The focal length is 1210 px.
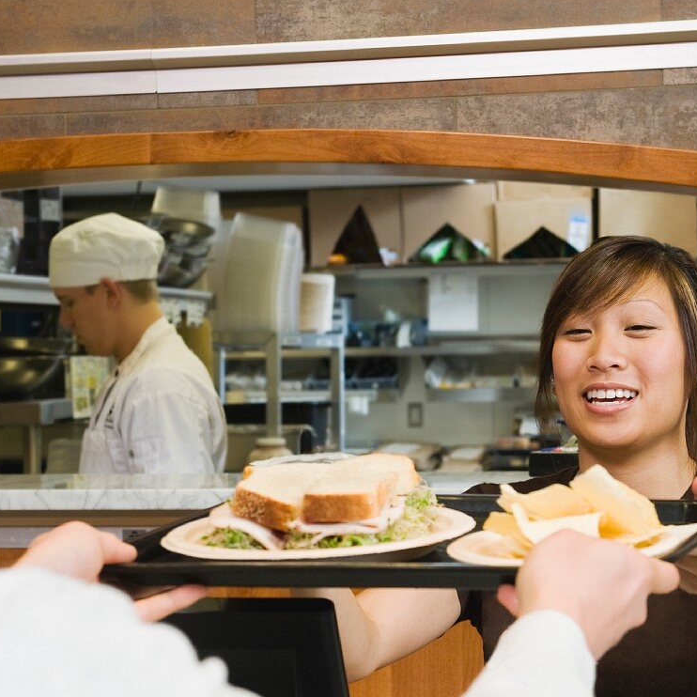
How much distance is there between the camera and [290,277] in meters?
6.13

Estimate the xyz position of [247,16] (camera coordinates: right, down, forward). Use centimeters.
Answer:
(-27, -91, 336)

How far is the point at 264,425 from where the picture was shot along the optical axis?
6.13m

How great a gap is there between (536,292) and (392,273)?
1079mm

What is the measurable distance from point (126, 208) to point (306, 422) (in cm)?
272

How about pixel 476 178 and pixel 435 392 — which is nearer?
pixel 476 178

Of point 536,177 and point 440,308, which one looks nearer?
point 536,177

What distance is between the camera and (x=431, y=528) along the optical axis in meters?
1.36

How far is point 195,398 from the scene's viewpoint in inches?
146

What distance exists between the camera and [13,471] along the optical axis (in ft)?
18.0

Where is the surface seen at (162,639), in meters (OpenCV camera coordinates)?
(-0.10, 0.15, 0.64)

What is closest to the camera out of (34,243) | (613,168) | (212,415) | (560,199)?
(613,168)

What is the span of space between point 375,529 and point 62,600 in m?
0.68

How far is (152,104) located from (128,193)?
5.45 m

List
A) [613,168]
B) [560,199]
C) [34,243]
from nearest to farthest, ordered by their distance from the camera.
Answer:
1. [613,168]
2. [34,243]
3. [560,199]

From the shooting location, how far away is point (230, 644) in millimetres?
1143

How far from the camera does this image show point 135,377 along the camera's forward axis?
12.1 ft

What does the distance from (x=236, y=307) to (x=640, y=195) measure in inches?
82.2

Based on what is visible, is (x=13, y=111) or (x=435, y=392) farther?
(x=435, y=392)

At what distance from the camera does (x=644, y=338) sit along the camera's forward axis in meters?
1.75

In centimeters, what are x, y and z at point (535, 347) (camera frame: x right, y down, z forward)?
(110, -1, 707)

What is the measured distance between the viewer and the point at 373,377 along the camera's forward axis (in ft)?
24.8

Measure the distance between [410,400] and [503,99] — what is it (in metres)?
4.87
